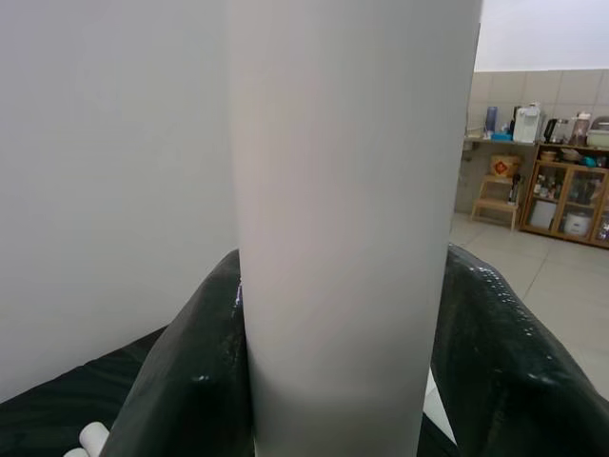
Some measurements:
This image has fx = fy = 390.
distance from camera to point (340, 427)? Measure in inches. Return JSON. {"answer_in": 2.5}
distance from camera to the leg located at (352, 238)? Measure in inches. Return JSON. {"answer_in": 2.2}
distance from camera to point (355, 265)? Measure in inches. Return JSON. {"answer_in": 2.2}
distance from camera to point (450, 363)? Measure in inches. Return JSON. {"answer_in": 2.7}
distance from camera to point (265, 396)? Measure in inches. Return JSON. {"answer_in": 2.5}
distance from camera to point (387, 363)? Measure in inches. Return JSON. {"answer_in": 2.4}
